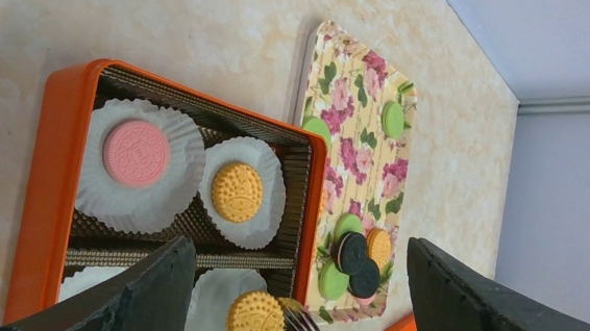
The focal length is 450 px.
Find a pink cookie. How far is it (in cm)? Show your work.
Position in the image: (137, 154)
Edges: (106, 138), (166, 168)
Size in pixels = sqrt((166 - 106)^2 + (168 - 138)^2) = 67 px
Real size: about 4.4 cm
Distance from the camera = focal length * real size / size in pixels = 450 * 4.4 / 67 = 29.6 cm
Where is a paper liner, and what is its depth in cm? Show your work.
Position in the image: (137, 209)
Edges: (131, 231), (154, 105)
Size in pixels = sqrt((154 - 131)^2 + (231 - 105)^2) = 128 px
Real size: about 8.4 cm
Distance from the camera = focal length * real size / size in pixels = 450 * 8.4 / 128 = 29.5 cm
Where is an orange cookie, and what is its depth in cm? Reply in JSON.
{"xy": [256, 324], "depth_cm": 35.2}
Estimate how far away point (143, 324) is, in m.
0.102
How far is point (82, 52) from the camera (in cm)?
27.6
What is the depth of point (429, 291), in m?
0.122
